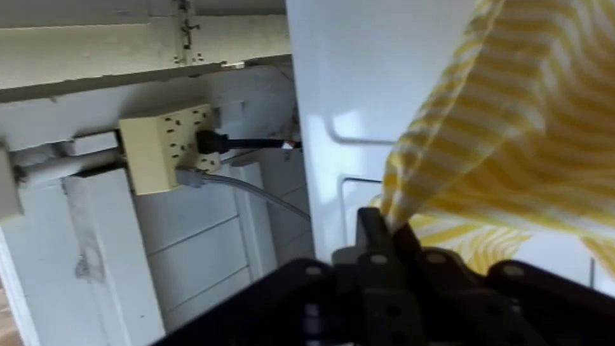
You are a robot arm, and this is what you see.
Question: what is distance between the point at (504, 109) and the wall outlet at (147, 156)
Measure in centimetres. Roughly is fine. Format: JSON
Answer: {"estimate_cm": 45}

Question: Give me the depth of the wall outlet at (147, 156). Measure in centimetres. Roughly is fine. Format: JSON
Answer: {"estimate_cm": 54}

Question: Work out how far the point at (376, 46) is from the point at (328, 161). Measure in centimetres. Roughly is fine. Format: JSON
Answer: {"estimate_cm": 13}

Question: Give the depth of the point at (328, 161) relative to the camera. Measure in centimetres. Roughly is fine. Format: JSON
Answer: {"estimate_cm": 48}

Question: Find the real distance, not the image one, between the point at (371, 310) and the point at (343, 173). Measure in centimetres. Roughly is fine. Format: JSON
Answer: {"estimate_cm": 38}

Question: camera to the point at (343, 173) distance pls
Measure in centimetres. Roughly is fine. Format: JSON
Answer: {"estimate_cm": 47}

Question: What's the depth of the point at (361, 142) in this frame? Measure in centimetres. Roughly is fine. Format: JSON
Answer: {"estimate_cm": 45}

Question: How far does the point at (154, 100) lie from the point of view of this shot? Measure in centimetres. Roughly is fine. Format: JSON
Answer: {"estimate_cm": 58}

